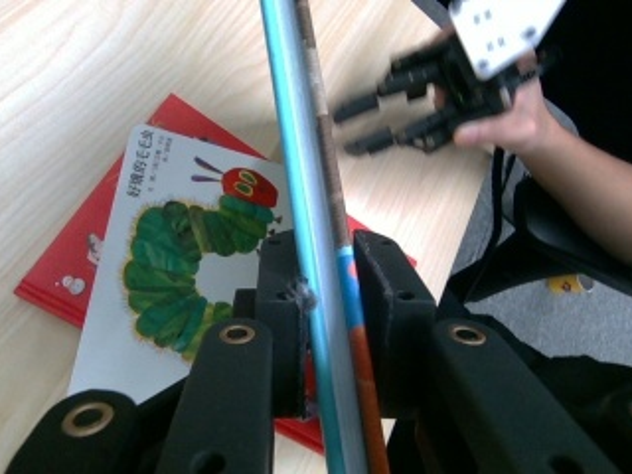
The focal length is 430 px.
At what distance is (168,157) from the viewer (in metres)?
0.29

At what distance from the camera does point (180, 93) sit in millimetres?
332

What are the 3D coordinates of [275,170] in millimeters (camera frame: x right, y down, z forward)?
(-32, -51, 330)

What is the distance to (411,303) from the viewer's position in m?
0.08

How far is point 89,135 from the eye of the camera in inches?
11.45

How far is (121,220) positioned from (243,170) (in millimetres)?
95

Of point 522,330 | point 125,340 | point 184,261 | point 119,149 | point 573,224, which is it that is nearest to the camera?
point 125,340

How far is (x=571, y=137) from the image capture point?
0.42 meters

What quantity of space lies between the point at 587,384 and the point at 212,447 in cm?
50.6

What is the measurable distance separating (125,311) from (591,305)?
1.78 m

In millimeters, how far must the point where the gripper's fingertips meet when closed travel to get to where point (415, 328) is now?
40

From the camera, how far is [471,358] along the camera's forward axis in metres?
0.07

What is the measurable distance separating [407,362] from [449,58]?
31.7 centimetres

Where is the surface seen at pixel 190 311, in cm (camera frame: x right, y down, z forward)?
(-8.0, 4.7, 26.8)

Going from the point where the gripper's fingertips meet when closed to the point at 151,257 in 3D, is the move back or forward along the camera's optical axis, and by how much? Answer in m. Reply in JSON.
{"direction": "forward", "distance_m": 0.152}

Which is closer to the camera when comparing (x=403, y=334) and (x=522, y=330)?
(x=403, y=334)

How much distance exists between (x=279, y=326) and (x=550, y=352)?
5.348 ft

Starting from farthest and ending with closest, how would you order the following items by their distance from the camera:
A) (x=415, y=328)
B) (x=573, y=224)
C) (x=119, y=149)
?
(x=573, y=224) → (x=119, y=149) → (x=415, y=328)

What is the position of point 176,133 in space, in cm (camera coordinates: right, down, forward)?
(-10.3, -7.6, 31.0)

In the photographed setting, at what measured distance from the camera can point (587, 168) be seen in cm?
43.3

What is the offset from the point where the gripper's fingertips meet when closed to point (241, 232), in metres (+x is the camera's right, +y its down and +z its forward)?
(-0.055, -0.011, 0.187)

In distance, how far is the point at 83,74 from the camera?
0.30 meters

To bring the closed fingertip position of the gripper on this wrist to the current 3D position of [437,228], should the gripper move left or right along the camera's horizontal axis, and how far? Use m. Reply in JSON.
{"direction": "right", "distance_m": 0.113}

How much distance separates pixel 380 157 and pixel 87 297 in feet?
0.91

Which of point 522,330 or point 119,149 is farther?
point 522,330

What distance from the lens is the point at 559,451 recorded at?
49 millimetres

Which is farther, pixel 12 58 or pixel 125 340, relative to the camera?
pixel 12 58
